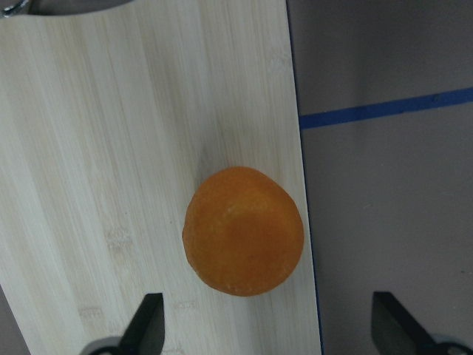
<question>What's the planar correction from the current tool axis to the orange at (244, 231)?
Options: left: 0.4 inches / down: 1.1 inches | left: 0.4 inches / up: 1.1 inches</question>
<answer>left: 0.4 inches / up: 1.1 inches</answer>
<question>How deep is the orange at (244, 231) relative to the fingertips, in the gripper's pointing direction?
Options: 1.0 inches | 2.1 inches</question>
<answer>1.0 inches</answer>
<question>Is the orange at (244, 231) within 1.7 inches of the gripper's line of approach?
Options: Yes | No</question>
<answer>Yes</answer>
